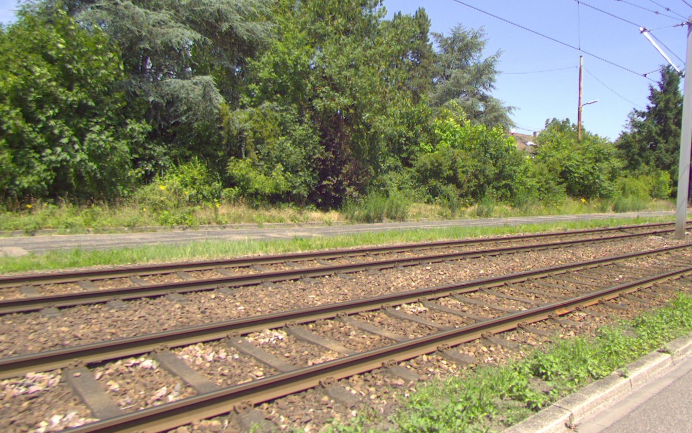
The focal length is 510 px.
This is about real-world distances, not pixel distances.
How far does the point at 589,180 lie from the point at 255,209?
28.4m

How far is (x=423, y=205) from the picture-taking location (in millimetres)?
24709

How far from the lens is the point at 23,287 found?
682cm

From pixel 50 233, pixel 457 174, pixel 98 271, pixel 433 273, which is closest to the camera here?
pixel 98 271

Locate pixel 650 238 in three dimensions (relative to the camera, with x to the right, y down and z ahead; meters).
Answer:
(9.87, 0.69, 16.76)

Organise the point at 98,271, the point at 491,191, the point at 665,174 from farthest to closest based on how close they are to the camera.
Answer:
the point at 665,174 > the point at 491,191 > the point at 98,271

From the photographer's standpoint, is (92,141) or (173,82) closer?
(92,141)

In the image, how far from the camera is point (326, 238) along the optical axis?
12.7 meters

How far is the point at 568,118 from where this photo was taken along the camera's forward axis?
64.6m

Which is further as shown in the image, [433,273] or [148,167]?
[148,167]

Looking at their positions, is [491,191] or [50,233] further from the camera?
[491,191]

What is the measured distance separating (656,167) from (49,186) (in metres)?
53.9

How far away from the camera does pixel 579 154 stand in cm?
3660

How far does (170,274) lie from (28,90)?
10668mm

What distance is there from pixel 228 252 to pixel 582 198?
113ft

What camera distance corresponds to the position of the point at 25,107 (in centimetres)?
1447

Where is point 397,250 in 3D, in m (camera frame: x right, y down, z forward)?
(1.19, 0.75, 11.86)

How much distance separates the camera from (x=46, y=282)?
7137 mm

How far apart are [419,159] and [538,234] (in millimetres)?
12323

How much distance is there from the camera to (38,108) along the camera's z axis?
47.1 feet

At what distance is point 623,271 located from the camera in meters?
10.3

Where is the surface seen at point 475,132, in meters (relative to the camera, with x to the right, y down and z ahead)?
(7.53, -4.71, 29.65)

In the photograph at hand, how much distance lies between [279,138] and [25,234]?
952 cm
